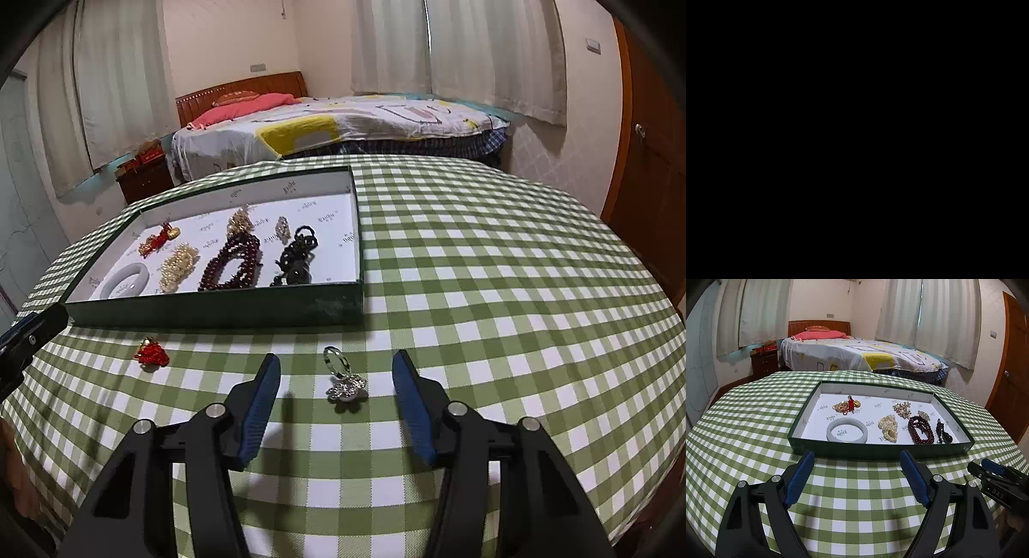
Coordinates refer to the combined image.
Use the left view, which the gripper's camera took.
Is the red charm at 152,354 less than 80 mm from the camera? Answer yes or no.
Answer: No.
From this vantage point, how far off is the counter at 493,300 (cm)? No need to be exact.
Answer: About 16 cm.
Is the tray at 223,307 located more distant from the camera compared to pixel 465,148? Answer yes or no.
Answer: No.
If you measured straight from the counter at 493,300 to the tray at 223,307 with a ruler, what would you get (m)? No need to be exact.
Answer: About 0.18 m.
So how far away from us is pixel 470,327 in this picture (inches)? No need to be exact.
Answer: About 6 in.
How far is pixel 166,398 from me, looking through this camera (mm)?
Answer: About 130 mm.
